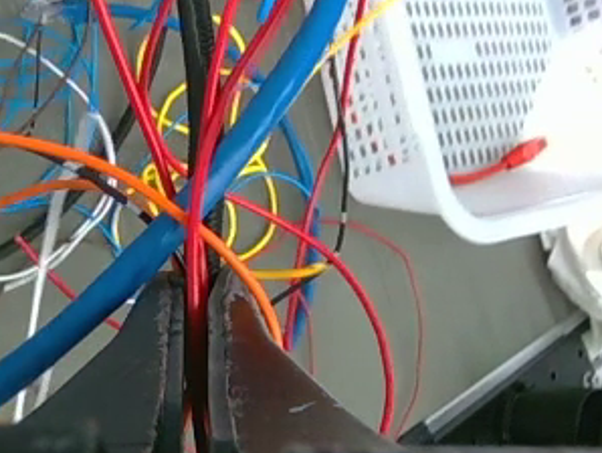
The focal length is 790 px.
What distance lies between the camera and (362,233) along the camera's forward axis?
0.51 metres

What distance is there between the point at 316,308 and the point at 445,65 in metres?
0.22

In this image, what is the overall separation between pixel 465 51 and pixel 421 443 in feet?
1.94

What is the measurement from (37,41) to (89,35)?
0.03m

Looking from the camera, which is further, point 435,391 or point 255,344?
point 435,391

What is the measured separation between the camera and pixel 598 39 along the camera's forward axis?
2.203 ft

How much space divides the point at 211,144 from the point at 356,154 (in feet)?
1.16

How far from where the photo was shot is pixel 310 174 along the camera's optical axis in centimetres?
48.5

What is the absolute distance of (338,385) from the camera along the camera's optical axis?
47.9 centimetres

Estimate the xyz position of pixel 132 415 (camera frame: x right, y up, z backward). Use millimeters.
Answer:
(-18, -20, -81)

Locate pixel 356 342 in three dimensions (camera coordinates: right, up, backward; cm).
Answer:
(3.2, -7.0, -49.4)

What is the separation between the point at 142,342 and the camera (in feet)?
0.34

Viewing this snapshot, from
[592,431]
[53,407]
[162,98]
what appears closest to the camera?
[53,407]

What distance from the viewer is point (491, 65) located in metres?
0.62

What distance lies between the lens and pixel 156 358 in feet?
0.32

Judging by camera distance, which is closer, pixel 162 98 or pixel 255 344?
pixel 255 344

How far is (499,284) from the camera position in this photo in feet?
1.95

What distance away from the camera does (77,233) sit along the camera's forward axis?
377 mm

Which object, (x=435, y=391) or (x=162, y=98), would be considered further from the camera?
(x=435, y=391)

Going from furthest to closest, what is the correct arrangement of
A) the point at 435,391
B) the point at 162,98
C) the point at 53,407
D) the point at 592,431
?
1. the point at 435,391
2. the point at 592,431
3. the point at 162,98
4. the point at 53,407

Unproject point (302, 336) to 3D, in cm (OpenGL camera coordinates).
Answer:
(-0.1, -6.3, -46.6)

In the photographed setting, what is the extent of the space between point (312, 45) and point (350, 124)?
0.34 metres

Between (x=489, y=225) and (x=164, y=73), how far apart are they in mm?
191
